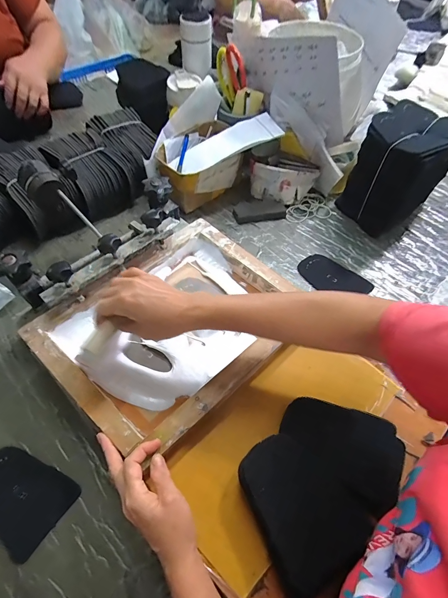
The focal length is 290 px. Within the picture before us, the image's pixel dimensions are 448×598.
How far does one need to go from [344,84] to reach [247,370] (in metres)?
0.685

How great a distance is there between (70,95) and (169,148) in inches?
18.38

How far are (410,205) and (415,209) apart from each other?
0.063ft

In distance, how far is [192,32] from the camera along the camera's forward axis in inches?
28.35

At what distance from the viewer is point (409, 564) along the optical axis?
0.547ft

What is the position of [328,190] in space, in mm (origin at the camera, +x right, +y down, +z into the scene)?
(236, -224, 747)

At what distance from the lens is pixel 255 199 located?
0.742 metres

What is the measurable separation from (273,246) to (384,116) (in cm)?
29.1

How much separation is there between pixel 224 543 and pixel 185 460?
0.339ft

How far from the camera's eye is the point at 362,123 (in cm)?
80.9

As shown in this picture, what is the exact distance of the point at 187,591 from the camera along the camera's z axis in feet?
0.734

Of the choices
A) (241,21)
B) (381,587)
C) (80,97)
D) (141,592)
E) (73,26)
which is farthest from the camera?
(73,26)

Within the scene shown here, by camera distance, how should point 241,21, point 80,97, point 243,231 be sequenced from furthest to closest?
1. point 80,97
2. point 241,21
3. point 243,231

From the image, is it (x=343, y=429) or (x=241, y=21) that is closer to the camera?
(x=343, y=429)

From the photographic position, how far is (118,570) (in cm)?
28.6

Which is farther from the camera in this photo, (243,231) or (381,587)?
(243,231)

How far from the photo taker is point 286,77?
688 mm

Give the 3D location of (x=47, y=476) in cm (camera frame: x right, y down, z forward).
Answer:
(-24.5, 24.8, 35.1)

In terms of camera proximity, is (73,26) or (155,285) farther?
(73,26)

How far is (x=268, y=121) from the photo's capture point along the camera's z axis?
715 mm

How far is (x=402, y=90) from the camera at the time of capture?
1015 mm

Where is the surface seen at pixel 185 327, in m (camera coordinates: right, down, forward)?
(-0.045, 0.041, 0.335)

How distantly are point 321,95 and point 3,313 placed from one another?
0.728 m
